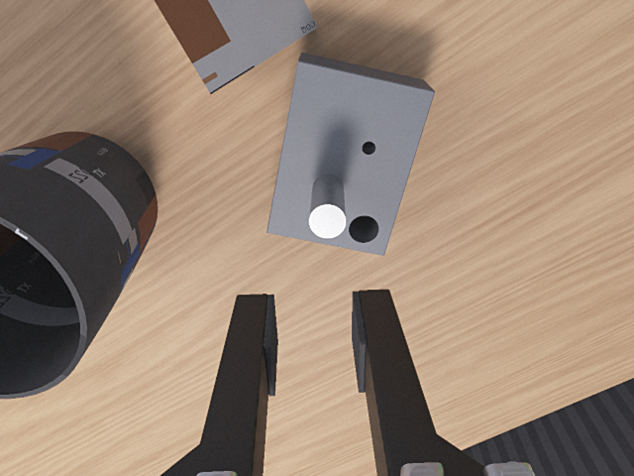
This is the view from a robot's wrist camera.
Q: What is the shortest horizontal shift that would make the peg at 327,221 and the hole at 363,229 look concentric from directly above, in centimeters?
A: 2.9
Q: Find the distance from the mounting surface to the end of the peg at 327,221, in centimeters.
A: 3.9
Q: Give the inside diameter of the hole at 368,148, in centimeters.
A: 0.7
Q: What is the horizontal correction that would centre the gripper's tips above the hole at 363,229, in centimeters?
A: 4.3
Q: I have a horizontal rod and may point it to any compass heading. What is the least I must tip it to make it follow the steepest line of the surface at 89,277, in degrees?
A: 89
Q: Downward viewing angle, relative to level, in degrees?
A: 63
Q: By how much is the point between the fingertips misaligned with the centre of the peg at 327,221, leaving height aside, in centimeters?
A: 1.4
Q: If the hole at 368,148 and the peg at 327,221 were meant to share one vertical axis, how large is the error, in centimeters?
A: 2.9
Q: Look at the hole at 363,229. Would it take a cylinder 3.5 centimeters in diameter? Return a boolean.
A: False
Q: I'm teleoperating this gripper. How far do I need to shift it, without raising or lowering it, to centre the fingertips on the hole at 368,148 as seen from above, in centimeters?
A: 2.4
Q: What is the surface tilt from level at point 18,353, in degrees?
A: 88
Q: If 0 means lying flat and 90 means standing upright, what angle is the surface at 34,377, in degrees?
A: 89
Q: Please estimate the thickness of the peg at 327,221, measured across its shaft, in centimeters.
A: 1.6
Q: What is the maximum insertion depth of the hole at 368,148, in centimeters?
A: 1.2
